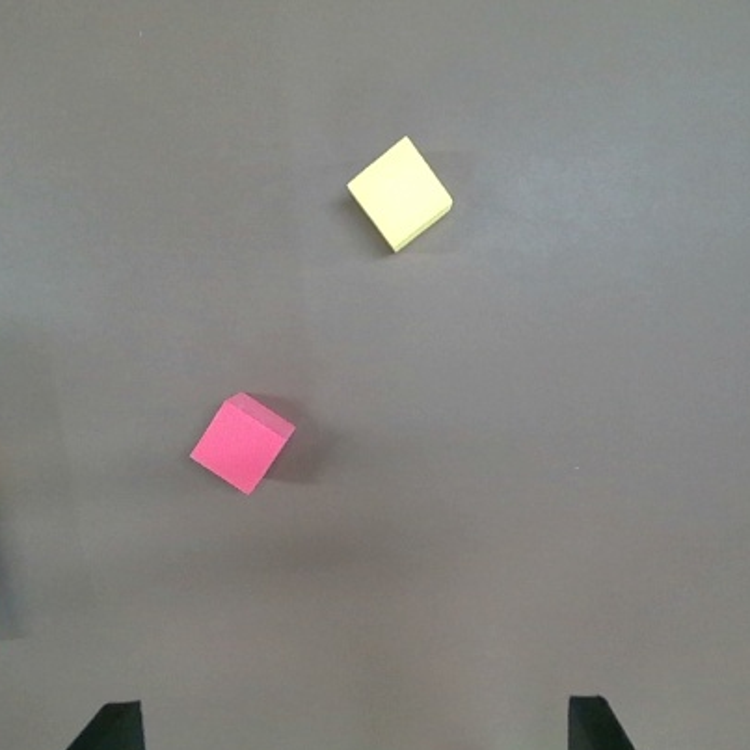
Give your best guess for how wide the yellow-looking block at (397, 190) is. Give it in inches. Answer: 2.4 in
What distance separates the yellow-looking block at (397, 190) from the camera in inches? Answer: 22.5 in
